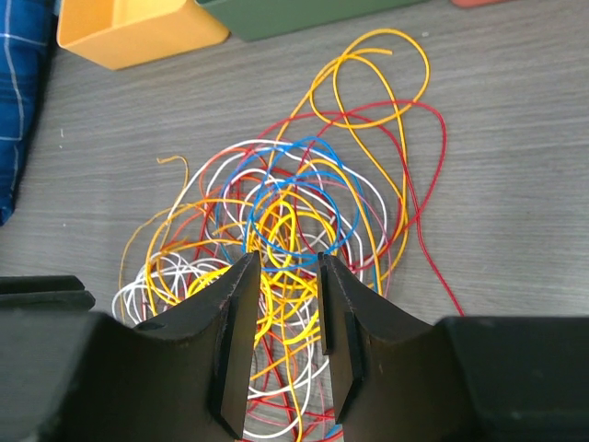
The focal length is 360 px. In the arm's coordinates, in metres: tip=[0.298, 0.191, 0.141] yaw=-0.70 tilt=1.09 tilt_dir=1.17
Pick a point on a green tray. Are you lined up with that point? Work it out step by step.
Green tray: at (252, 18)
Going straight down, the gripper lands at: (371, 266)
Offset right in the image ≈ -0.084 m
Offset up in the image ≈ 0.196 m
Image right, in the arm's axes = (cos(yaw), sin(yaw)) = (cos(-0.70), sin(-0.70)) = (0.765, -0.644)
Image up, in the arm's axes = (-sin(yaw), cos(yaw)) = (0.644, 0.765)
Move = offset right × image right + offset up × image up = -0.084 × (0.765, -0.644) + 0.196 × (0.644, 0.765) = (0.062, 0.204) m
Goal = tip + move = (0.298, 0.191) + (0.062, 0.204) = (0.360, 0.395) m
Length of the move = √(0.062² + 0.204²) = 0.213 m
Lined up (within 0.02 m)? 0.213 ≥ 0.02, so no
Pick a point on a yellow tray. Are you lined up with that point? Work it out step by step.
Yellow tray: at (120, 34)
Going straight down, the gripper lands at: (371, 266)
Offset right in the image ≈ -0.216 m
Offset up in the image ≈ 0.212 m
Image right, in the arm's axes = (cos(yaw), sin(yaw)) = (cos(-0.70), sin(-0.70)) = (0.765, -0.644)
Image up, in the arm's axes = (-sin(yaw), cos(yaw)) = (0.644, 0.765)
Move = offset right × image right + offset up × image up = -0.216 × (0.765, -0.644) + 0.212 × (0.644, 0.765) = (-0.029, 0.301) m
Goal = tip + move = (0.298, 0.191) + (-0.029, 0.301) = (0.269, 0.492) m
Length of the move = √((-0.029)² + 0.301²) = 0.302 m
Lined up (within 0.02 m)? 0.302 ≥ 0.02, so no
